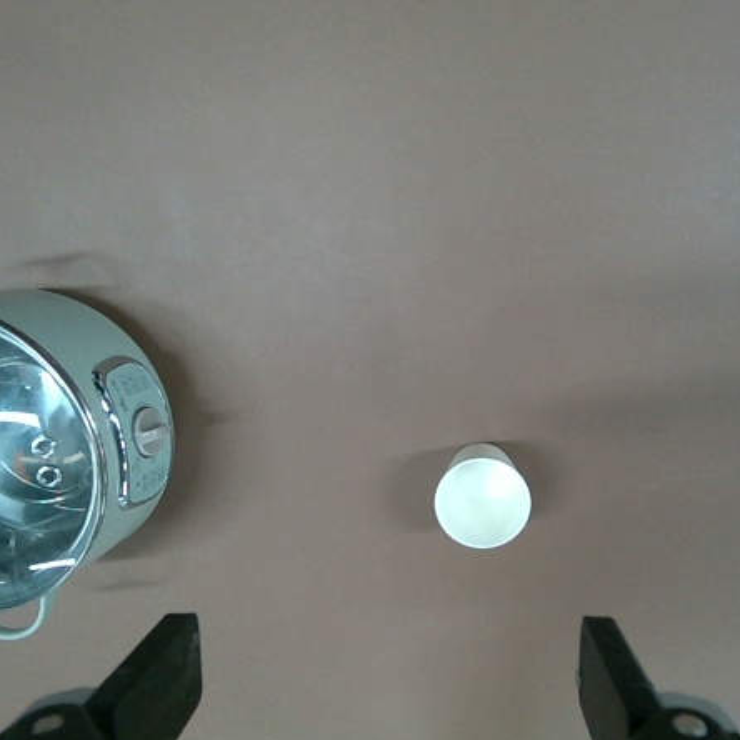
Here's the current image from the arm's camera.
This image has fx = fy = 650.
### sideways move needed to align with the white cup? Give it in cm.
right 5.1 centimetres

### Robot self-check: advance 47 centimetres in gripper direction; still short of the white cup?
no

